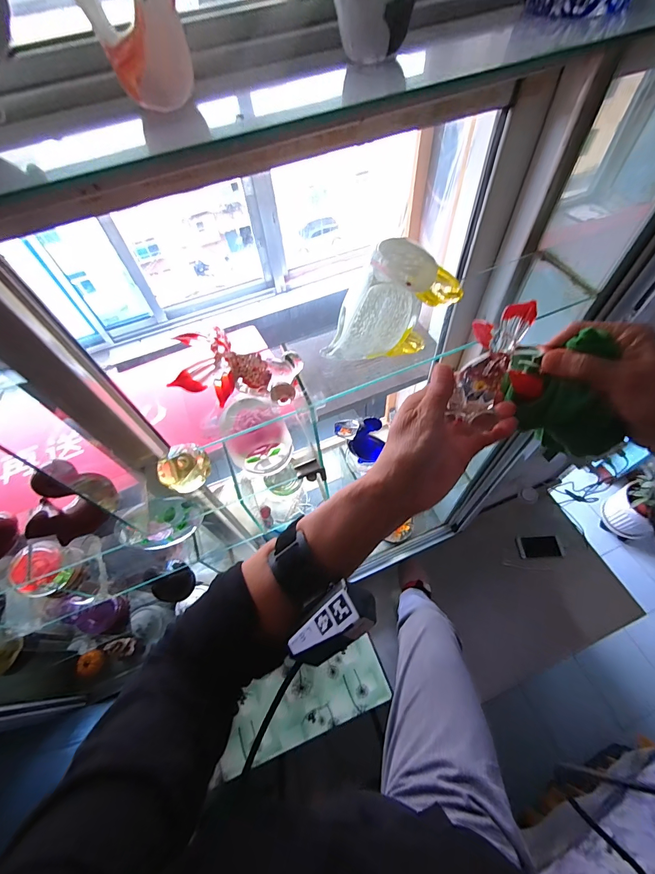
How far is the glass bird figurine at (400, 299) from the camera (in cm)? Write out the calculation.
Edges: (416, 243), (341, 360)
Real span ≈ 12.6 cm
Span in pixels = √((416 - 341)² + (360 - 243)²) = 139 px
Focal length ≈ 360 px
Depth = focal length · real span / span in pixels = 360 · 12.6 / 139 = 32.6 cm
